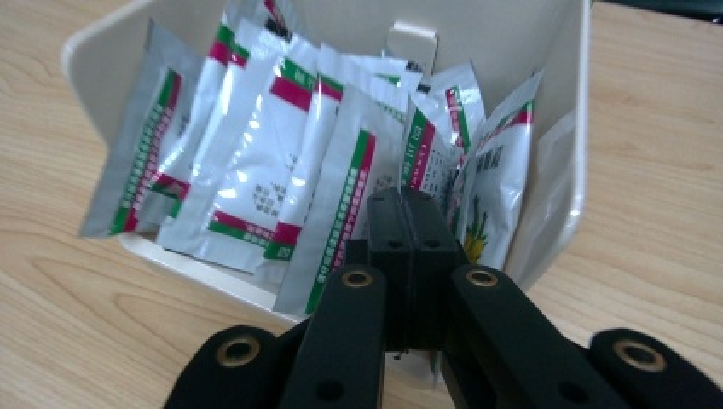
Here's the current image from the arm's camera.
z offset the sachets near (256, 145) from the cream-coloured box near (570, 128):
3 centimeters.
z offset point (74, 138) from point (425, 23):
5 centimeters.
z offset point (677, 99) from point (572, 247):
9 centimeters.
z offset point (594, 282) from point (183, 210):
7 centimeters.
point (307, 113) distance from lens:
13 centimeters.
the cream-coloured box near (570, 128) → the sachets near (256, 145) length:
9 centimeters.
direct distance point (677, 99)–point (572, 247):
20 centimeters.
